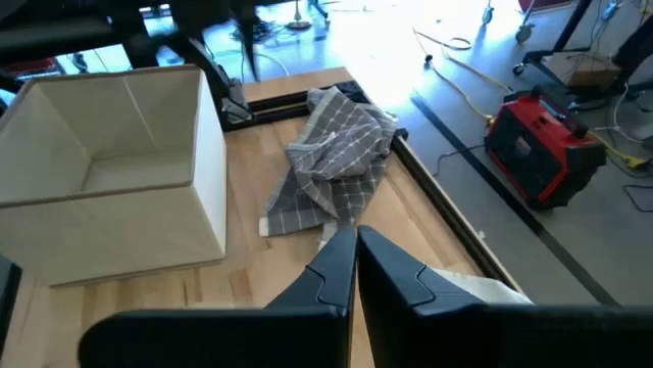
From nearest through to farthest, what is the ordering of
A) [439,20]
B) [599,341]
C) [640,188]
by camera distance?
[599,341] < [640,188] < [439,20]

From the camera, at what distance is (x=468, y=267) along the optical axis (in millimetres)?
572

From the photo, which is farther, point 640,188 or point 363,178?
point 640,188

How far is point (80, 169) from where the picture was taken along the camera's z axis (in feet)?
2.163

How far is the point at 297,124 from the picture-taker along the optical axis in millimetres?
815

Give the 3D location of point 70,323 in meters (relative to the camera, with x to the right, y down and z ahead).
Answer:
(-0.384, 0.208, 0.490)

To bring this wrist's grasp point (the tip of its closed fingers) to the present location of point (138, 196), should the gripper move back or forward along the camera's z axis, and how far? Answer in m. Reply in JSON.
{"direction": "forward", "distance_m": 0.311}

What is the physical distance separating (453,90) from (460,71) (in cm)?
29.5

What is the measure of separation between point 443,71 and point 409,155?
2.088 metres

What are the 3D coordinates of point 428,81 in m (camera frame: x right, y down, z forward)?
(0.754, -0.765, 2.440)

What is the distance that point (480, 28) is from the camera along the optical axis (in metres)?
3.018

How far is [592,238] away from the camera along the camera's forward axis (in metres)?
1.589

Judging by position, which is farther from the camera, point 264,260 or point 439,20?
point 439,20

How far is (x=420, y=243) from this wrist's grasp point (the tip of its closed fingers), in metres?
0.525

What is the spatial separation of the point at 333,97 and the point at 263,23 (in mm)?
2471

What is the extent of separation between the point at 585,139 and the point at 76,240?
1770 mm

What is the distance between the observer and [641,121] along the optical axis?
212.8 cm

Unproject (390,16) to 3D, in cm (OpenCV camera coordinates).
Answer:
(61.8, -162.0, 317.5)

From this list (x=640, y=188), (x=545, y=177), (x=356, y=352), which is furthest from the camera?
(x=640, y=188)

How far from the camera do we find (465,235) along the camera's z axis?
602mm

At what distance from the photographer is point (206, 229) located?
0.498 metres

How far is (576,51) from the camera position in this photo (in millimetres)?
2263

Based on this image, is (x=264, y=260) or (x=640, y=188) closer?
(x=264, y=260)

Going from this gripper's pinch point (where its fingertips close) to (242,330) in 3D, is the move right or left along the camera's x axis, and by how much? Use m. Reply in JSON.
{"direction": "left", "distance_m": 0.019}

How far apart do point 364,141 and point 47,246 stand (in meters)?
0.553

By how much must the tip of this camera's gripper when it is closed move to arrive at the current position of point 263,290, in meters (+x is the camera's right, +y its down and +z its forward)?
(-0.112, 0.153, 0.425)

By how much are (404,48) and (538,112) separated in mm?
1489
